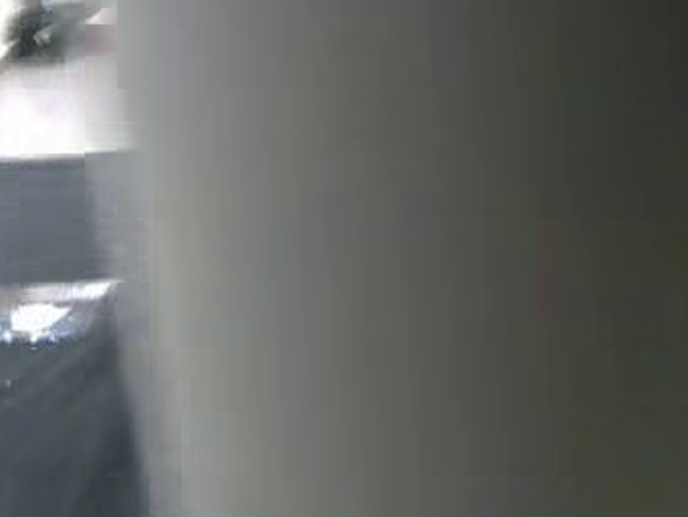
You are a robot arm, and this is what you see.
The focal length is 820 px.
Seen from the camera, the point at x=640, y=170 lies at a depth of 3.6 cm.
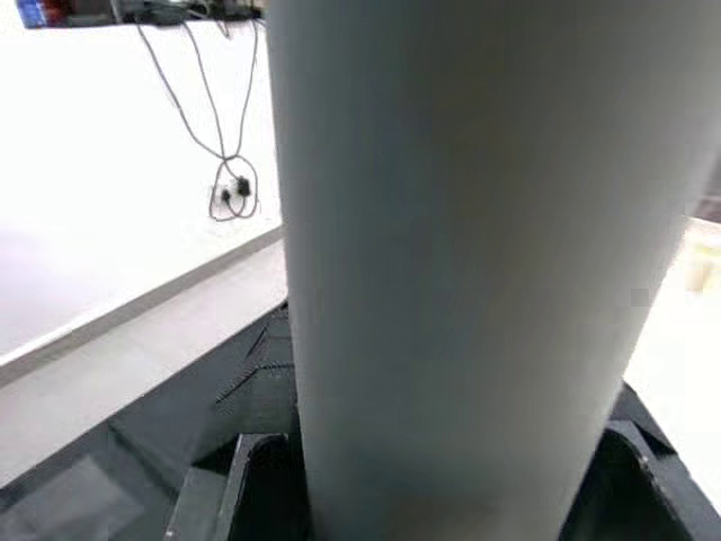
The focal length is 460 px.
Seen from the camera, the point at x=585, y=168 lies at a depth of 3.7 cm.
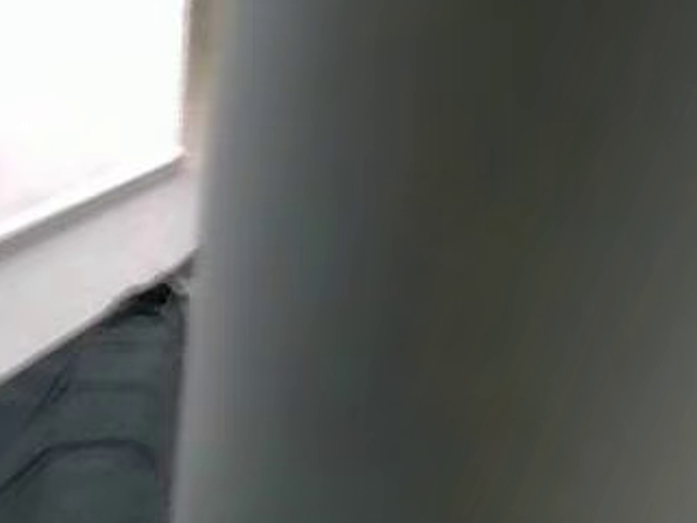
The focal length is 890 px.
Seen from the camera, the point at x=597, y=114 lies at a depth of 4.3 cm.
